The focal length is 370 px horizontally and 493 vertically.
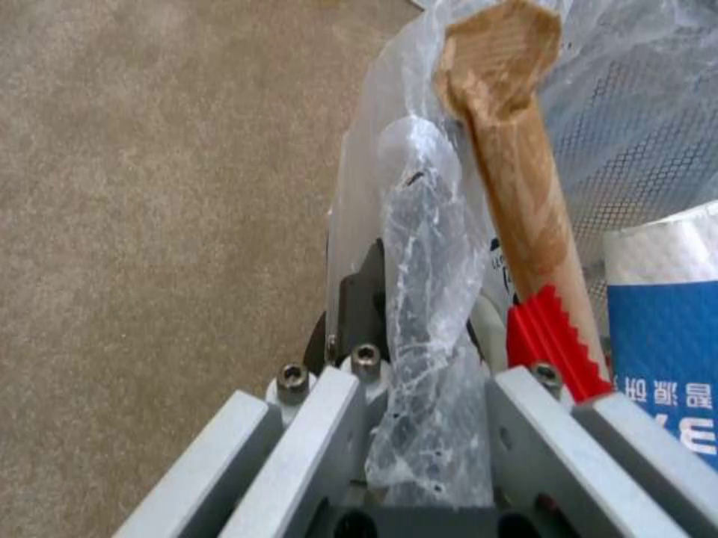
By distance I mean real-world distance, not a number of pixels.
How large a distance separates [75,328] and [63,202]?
0.133 metres

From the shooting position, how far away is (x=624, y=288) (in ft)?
0.421

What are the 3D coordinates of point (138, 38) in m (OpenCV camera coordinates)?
(-0.337, -0.266, 0.570)

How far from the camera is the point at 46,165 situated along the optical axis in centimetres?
43.9

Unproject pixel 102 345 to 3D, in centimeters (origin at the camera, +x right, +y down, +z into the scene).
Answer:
(-24.4, 5.6, 35.3)

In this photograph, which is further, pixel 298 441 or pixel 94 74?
pixel 94 74

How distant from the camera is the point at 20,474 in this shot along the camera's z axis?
29.9 cm

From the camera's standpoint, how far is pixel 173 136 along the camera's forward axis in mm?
489

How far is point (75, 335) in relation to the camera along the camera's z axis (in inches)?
13.92

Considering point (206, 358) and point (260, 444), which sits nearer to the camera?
point (260, 444)

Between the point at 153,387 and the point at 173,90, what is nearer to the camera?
the point at 153,387

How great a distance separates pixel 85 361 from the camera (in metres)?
0.344

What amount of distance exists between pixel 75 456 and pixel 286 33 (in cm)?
54.1

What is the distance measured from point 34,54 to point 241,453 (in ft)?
2.204

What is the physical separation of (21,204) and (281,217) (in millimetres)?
285

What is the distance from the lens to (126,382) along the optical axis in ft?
1.120

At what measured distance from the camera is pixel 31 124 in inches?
18.26
